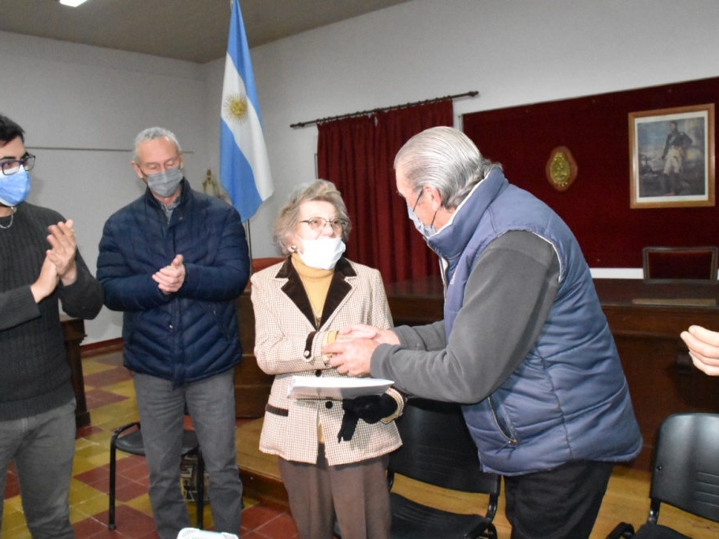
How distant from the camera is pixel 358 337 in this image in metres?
1.63

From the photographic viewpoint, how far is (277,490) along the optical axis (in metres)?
3.07

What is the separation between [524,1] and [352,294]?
4.50m

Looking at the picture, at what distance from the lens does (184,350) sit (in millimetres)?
2282

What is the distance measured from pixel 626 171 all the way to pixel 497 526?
11.5ft

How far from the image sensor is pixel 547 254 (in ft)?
4.16

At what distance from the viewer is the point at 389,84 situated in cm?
641

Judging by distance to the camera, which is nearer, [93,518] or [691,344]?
[691,344]

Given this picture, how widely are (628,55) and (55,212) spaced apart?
4653 mm

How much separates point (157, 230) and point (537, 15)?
14.3 ft

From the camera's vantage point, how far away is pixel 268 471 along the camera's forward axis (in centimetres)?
315

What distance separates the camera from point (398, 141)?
20.5 feet

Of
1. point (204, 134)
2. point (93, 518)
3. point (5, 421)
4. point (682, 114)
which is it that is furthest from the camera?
point (204, 134)

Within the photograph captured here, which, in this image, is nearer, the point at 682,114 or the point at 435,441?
the point at 435,441

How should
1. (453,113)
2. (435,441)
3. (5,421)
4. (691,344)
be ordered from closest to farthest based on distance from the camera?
1. (691,344)
2. (5,421)
3. (435,441)
4. (453,113)

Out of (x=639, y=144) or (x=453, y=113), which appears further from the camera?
(x=453, y=113)

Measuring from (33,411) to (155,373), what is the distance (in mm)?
514

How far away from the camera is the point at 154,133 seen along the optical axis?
2.40 meters

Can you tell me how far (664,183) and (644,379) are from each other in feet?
7.99

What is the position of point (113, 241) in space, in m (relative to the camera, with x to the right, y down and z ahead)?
(-0.97, -0.11, 2.38)

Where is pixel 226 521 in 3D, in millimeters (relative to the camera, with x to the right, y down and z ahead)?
(-521, 985, 2377)

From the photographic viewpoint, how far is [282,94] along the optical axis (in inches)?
289

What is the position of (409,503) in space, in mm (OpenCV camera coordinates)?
(172, 811, 2121)
